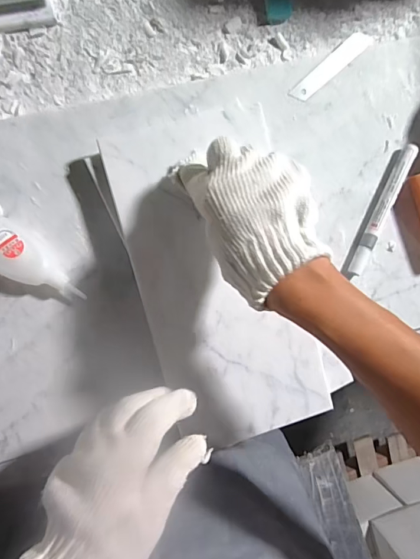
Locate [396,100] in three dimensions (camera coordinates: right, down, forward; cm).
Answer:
(19.7, -18.9, 42.7)

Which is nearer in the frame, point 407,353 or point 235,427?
point 407,353

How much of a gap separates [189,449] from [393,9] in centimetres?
48.3

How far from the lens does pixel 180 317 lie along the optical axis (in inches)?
14.59

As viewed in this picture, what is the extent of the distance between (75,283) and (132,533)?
0.21 meters

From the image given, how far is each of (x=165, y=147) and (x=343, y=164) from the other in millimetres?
188

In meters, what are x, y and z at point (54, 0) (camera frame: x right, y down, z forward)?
(-0.143, -0.257, 0.372)

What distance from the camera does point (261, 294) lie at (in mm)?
272

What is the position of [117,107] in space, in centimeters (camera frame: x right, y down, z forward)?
(-8.7, -16.2, 38.1)

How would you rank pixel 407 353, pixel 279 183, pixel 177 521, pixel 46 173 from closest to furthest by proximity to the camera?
pixel 407 353 < pixel 279 183 < pixel 177 521 < pixel 46 173

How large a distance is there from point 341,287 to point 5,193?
11.94 inches

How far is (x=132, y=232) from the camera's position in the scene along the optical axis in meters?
0.36

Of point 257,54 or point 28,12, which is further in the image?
point 257,54

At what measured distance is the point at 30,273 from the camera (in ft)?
1.18

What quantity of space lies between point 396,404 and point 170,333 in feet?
0.64

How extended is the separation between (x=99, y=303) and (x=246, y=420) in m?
0.18

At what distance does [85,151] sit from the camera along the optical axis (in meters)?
0.38

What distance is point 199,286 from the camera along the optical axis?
36.7 centimetres

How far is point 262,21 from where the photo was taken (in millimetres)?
407

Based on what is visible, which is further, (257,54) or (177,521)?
(257,54)

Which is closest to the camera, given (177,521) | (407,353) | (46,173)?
(407,353)

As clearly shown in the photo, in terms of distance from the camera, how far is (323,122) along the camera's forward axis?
1.363ft

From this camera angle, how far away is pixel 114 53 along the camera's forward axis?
0.39 m
